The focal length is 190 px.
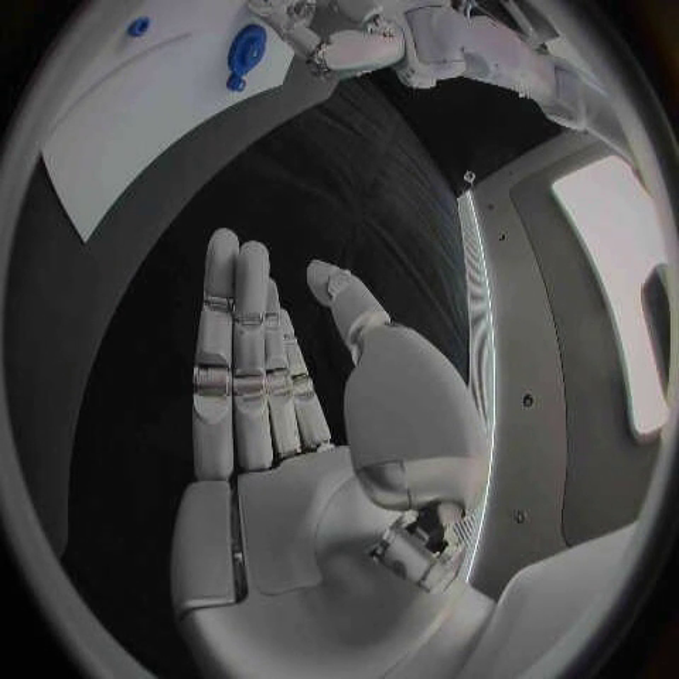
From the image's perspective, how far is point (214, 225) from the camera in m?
0.266

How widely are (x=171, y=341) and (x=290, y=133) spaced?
0.480 meters

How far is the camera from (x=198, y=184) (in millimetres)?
240

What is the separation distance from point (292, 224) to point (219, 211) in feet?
0.461

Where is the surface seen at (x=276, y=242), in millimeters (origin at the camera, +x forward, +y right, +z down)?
(326, -107, -144)

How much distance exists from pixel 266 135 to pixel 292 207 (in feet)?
0.632

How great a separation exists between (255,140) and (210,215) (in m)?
0.206

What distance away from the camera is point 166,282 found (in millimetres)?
215

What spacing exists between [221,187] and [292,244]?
169 millimetres

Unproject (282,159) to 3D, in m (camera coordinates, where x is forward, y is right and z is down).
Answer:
(0.354, -0.120, -0.333)

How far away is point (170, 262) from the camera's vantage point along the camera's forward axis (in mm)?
221

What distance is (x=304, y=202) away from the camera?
0.369 metres

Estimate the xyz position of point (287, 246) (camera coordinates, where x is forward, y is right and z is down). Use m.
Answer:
(0.337, -0.087, -0.140)

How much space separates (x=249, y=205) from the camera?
304 mm

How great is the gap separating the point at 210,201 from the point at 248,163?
11.7cm

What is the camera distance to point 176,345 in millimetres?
216

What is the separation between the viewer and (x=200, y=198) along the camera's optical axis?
0.254 m

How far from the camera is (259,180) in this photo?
0.320 metres
